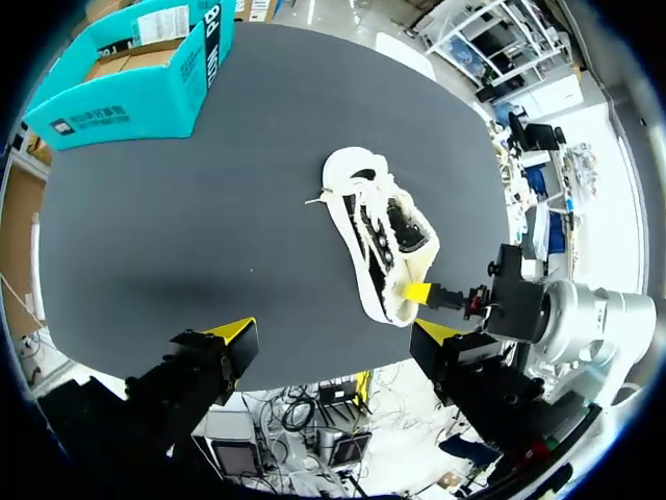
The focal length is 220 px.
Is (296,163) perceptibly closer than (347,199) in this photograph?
No

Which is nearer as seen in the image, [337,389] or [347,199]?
[347,199]

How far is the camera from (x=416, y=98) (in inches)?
16.52

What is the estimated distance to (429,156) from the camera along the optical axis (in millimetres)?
405

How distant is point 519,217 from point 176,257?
151.1 cm

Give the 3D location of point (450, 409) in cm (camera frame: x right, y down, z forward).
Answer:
(117.0, 167.7, 154.1)

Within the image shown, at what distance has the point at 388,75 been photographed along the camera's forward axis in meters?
0.39

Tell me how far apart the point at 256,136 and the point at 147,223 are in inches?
7.57

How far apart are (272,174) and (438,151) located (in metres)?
0.36

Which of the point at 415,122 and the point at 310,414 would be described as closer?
the point at 415,122

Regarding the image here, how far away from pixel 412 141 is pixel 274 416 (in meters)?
1.23

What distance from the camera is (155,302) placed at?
0.668ft

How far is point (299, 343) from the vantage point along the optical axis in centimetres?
27.7

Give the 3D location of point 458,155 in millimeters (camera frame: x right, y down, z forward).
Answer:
(308, -224, 456)

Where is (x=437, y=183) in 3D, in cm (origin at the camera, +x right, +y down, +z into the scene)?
(21.0, -12.6, 40.6)

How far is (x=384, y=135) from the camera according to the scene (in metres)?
0.36

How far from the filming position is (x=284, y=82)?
292mm

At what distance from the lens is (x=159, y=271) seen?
0.21 metres

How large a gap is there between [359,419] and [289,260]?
1027mm

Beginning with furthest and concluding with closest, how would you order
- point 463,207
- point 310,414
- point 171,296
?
1. point 310,414
2. point 463,207
3. point 171,296

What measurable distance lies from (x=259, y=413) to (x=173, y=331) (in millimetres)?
953

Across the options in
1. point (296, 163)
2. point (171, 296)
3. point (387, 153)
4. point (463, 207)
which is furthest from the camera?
point (463, 207)

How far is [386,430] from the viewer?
1.25 meters
